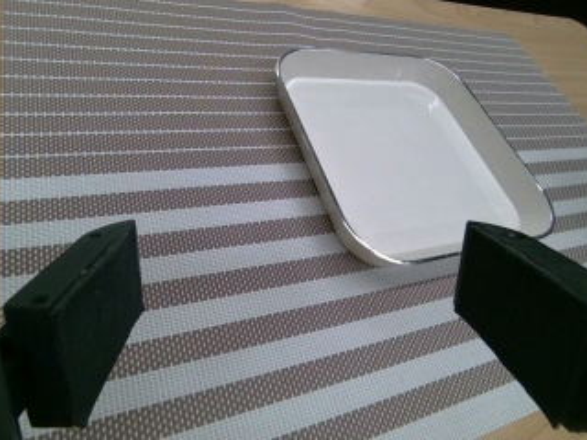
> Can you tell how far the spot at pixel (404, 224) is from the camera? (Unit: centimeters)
22.7 centimeters
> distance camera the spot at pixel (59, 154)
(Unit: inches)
6.8 inches
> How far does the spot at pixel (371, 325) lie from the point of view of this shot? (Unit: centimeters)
18.5 centimeters
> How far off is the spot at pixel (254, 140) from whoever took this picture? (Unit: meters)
0.220 meters
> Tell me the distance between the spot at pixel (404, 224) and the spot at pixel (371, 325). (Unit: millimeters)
67 millimeters
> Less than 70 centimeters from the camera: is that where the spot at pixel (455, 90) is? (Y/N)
Y
